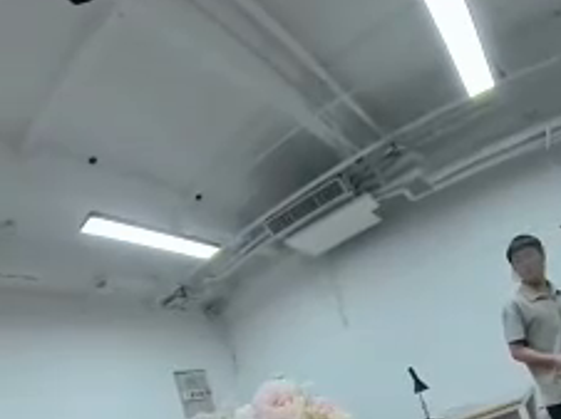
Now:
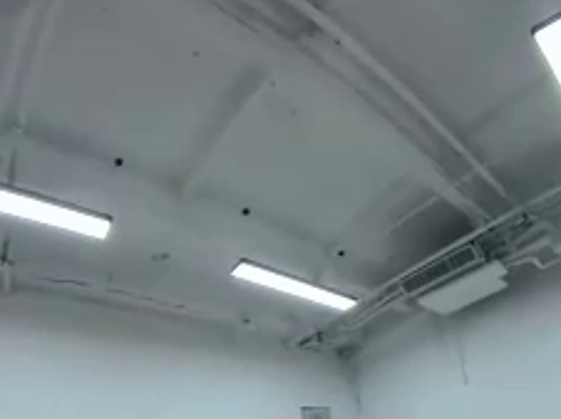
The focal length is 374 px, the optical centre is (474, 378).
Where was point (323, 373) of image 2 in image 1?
[193, 332]
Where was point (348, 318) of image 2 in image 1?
[213, 268]
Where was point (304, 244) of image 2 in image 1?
[157, 190]
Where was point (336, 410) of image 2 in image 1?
[211, 371]
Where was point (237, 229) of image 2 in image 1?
[84, 181]
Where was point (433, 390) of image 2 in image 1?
[312, 336]
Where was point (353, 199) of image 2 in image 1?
[209, 136]
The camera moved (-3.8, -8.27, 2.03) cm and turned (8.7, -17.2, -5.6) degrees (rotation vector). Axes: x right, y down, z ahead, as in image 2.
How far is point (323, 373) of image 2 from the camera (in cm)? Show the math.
Same point in image 1: (193, 332)
Lens distortion: too large to triangulate
Depth ≈ 449.1 cm
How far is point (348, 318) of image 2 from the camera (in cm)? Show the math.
Same point in image 1: (213, 268)
Lens distortion: too large to triangulate
Depth ≈ 399.9 cm
